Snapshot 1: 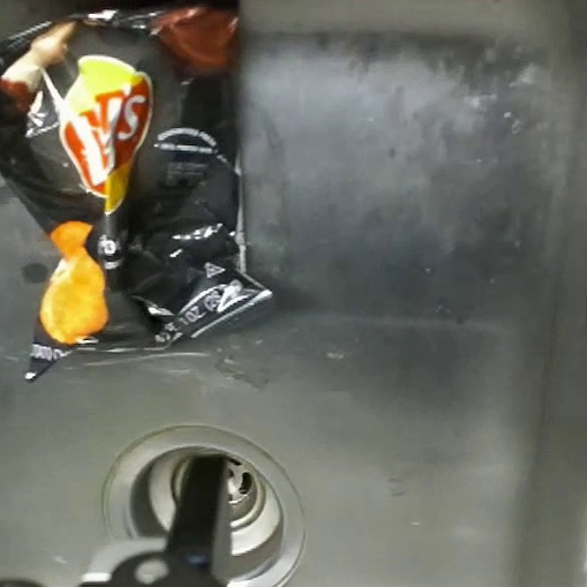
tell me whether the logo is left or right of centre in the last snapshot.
left

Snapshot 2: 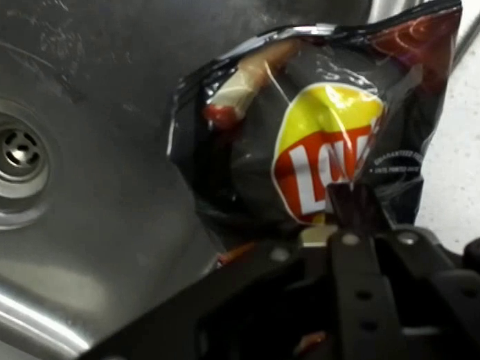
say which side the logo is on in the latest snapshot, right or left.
right

